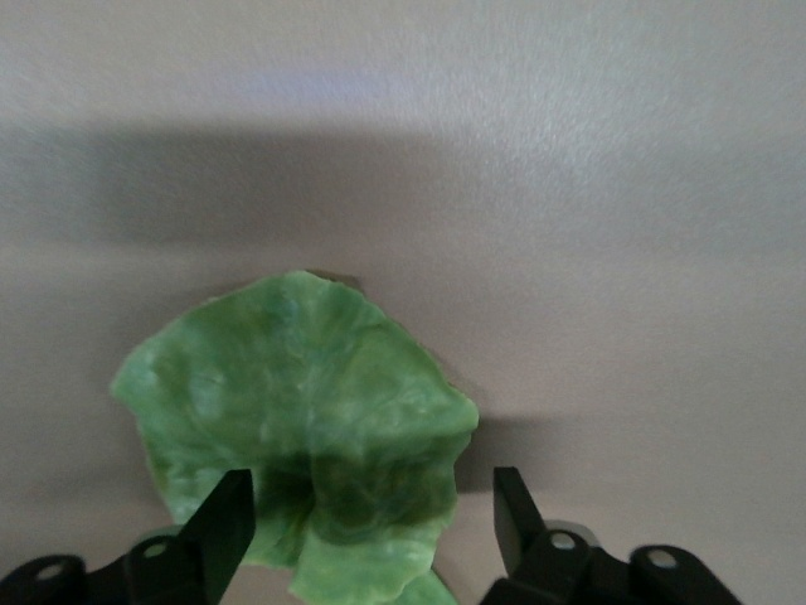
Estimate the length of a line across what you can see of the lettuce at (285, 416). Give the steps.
Real size ≈ 9.5 cm
Opposite edges: (153, 335), (450, 519)
Size in the image = √((450 − 153)² + (519 − 335)²) = 349 px
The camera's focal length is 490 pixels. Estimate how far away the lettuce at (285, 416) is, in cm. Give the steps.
Depth = focal length × real size ÷ size in the image = 490 × 9.5 ÷ 349 = 13.3 cm
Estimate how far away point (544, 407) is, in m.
0.155
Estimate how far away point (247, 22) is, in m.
0.120
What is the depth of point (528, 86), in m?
0.127
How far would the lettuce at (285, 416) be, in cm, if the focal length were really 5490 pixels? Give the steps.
Depth = focal length × real size ÷ size in the image = 5490 × 9.5 ÷ 349 = 149.4 cm
